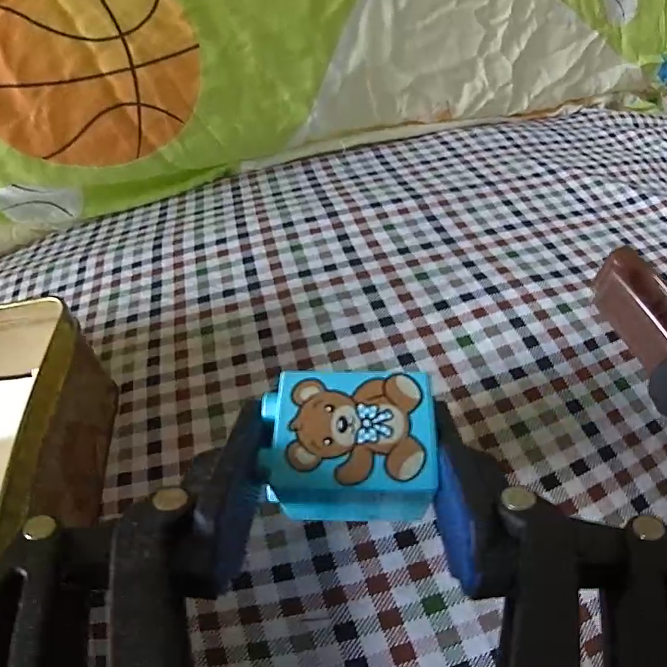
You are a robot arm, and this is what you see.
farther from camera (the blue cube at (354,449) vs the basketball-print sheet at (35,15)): The basketball-print sheet.
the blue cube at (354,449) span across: 0.038 m.
